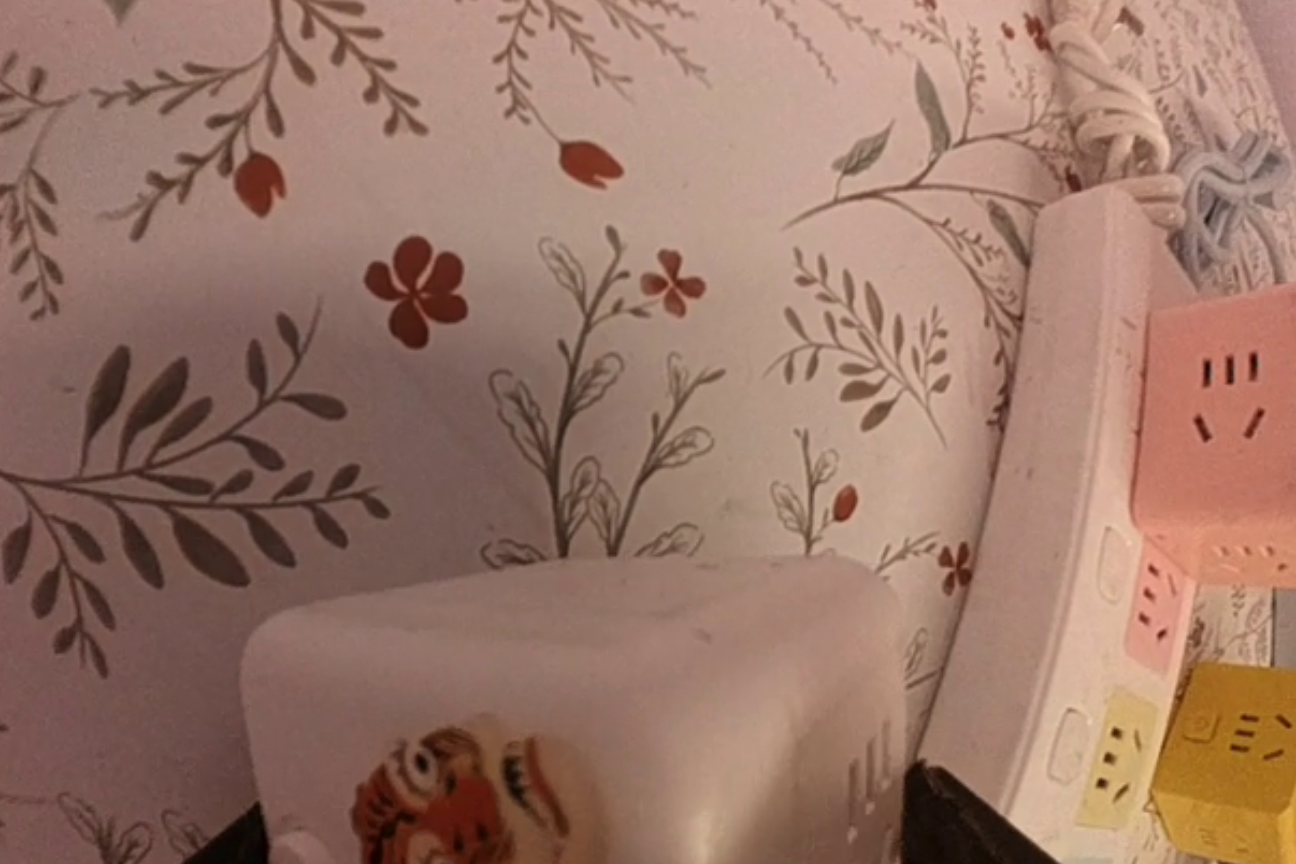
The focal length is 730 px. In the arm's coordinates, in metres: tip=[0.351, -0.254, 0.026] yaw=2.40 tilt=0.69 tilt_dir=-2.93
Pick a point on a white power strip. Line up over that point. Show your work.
White power strip: pixel (1058, 688)
Where the gripper would land: (563, 768)
Error right in the picture ≈ 0.094 m
Error up in the picture ≈ 0.005 m
Picture right, in the arm's axes = (cos(yaw), sin(yaw)) = (cos(2.40), sin(2.40)) = (-0.737, 0.675)
Picture up, in the arm's axes = (-sin(yaw), cos(yaw)) = (-0.675, -0.737)
Move = error right × picture right + error up × picture up = 0.094 × (-0.737, 0.675) + 0.005 × (-0.675, -0.737) = (-0.073, 0.060) m
Target = tip + move = (0.351, -0.254) + (-0.073, 0.060) = (0.278, -0.194) m
Distance to move = √((-0.073)² + 0.060²) = 0.094 m
Lined up before moving (within 0.02 m)? 0.094 ≥ 0.02, so no
